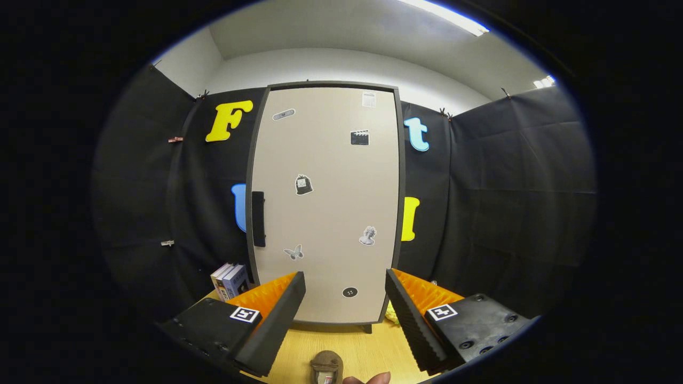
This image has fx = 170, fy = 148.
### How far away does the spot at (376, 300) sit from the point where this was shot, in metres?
The camera is 0.363 metres from the spot at (376, 300).

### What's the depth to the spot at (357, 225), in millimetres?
I'd estimate 365 millimetres.

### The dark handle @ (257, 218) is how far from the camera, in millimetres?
I'd estimate 347 millimetres.

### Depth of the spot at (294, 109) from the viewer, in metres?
It's roughly 0.350 metres from the lens.

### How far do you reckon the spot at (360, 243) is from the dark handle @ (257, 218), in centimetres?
Somewhere around 23.2 centimetres.

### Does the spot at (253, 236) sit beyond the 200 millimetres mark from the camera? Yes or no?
yes

